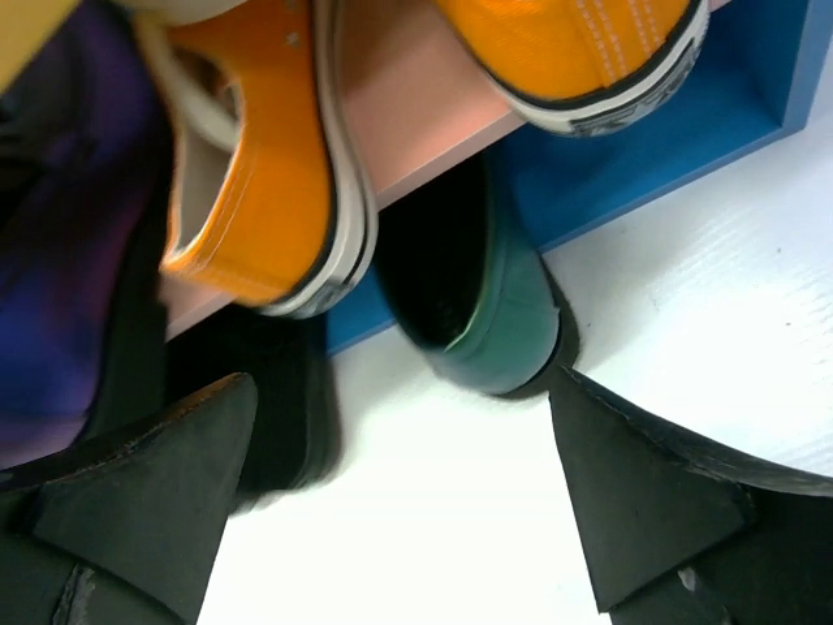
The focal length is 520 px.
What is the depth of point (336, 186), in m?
0.191
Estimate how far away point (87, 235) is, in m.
0.248
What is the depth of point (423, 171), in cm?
21.1
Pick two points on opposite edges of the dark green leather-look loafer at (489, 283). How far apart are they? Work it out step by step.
Actual span ≈ 7.8 cm
Edge pixels: (404, 331), (540, 256)
Span in the image = sqrt((540 - 404)^2 + (331 - 256)^2) = 155 px
